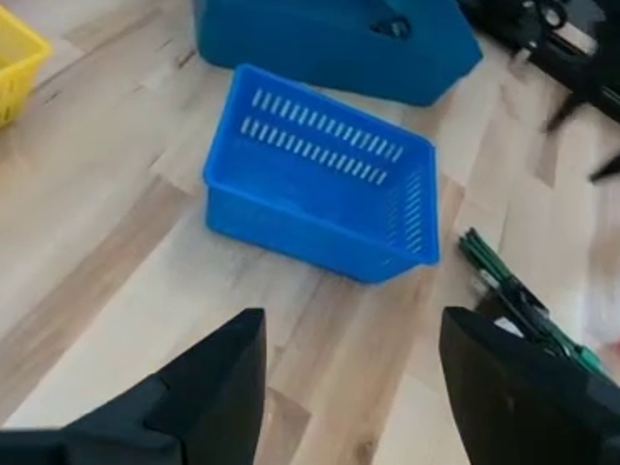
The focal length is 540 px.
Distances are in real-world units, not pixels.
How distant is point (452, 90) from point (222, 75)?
258mm

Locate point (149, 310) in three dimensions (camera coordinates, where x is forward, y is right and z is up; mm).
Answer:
(304, -91, -44)

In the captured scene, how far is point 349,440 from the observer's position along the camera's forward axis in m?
0.310

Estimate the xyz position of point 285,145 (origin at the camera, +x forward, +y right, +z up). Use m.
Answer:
(0.407, -0.018, 0.065)

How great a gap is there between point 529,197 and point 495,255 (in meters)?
0.123

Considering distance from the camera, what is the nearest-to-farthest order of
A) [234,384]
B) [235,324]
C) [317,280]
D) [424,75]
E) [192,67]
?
[234,384] < [235,324] < [317,280] < [192,67] < [424,75]

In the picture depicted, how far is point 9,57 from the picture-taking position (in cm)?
31.8

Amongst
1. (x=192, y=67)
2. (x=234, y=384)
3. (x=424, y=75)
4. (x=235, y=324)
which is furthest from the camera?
(x=424, y=75)

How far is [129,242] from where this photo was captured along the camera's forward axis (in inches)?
12.73

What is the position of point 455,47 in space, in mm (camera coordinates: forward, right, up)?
(514, 139, 176)

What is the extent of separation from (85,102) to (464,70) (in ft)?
1.058

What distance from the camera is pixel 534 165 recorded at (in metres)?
0.552

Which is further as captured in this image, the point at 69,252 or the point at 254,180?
the point at 254,180

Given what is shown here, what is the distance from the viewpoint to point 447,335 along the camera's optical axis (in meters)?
0.104

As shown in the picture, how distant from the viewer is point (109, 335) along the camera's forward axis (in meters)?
0.288

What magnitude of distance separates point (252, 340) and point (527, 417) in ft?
0.141

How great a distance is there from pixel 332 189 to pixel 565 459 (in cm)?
35.5

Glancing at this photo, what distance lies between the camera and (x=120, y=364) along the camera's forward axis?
28.3 centimetres

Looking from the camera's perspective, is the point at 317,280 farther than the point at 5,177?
Yes

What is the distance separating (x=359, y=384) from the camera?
0.333 m

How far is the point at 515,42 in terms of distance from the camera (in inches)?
26.42

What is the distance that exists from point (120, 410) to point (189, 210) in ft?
0.972

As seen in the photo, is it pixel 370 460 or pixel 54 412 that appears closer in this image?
pixel 54 412
